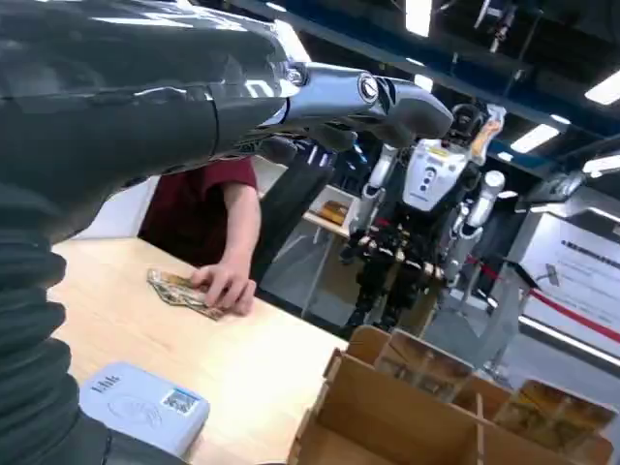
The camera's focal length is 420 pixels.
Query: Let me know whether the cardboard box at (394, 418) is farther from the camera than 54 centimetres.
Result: no
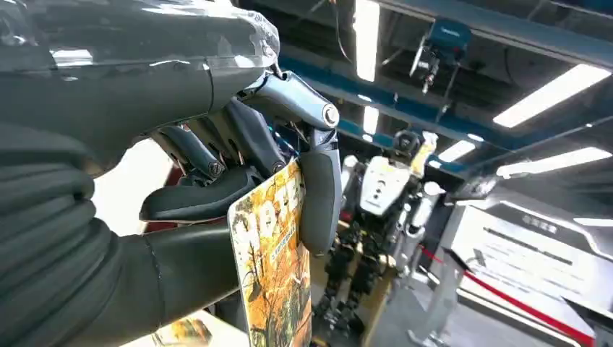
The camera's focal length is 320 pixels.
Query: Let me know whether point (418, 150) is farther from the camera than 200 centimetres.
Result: yes
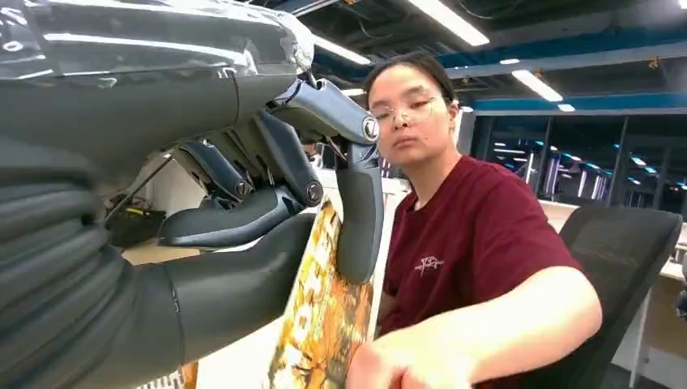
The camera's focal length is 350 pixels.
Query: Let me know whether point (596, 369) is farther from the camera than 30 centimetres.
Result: yes
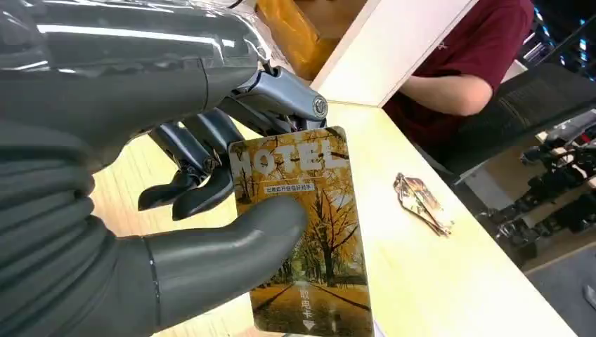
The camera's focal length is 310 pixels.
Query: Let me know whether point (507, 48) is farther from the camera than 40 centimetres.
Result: yes
